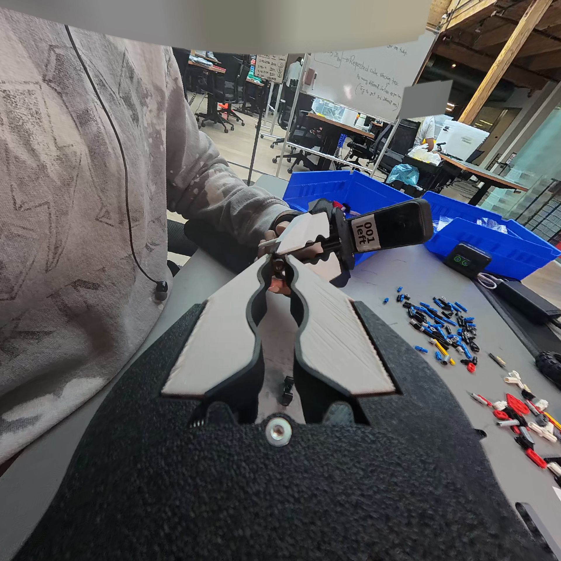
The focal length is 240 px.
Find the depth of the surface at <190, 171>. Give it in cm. About 36.5 cm from the camera.
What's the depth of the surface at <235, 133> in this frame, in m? Approximately 4.193 m.
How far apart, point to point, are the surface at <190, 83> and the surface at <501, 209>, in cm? Best guess: 636.5 cm.
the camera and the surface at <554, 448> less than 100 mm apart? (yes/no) No
